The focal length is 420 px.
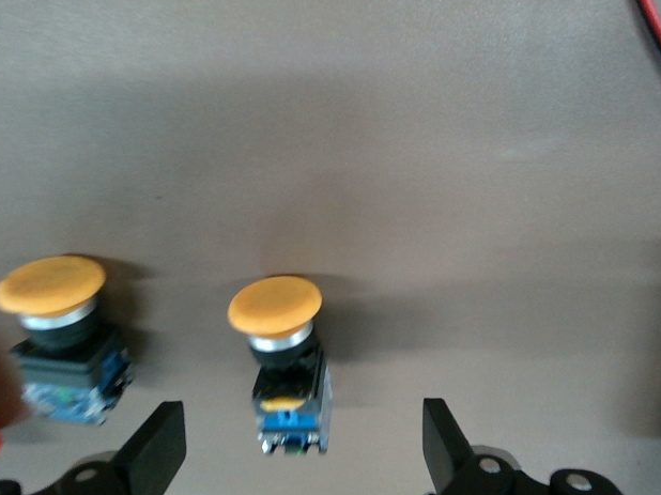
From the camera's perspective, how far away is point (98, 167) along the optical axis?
173 mm

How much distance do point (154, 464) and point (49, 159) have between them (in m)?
0.131

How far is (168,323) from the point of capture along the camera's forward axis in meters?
0.206

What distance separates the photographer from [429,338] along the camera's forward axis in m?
0.197

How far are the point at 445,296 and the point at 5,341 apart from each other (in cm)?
22.9

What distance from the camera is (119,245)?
0.189 metres

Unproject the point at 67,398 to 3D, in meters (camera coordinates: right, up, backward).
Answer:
(-0.123, -0.071, -0.192)

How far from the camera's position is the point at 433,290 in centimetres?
18.6

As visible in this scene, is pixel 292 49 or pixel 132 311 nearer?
pixel 292 49

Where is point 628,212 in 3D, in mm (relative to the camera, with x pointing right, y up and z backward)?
(119, 14, -164)

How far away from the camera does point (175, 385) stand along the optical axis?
0.729 feet

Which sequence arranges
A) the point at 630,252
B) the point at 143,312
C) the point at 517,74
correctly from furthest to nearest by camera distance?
the point at 143,312 > the point at 630,252 > the point at 517,74

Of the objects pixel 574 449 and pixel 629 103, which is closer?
pixel 629 103

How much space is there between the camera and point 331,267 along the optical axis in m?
0.186

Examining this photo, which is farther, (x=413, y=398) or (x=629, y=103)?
(x=413, y=398)

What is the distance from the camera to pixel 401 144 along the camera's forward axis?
160 mm

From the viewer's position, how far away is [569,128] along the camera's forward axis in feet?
0.501

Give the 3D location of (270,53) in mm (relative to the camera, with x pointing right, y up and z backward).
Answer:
(-22, 70, -150)

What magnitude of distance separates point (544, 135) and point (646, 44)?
1.59 inches

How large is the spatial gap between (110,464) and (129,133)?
12.0 cm

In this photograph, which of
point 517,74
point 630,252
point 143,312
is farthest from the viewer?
point 143,312

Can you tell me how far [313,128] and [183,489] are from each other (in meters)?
0.238

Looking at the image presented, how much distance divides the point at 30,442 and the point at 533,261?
11.88 inches
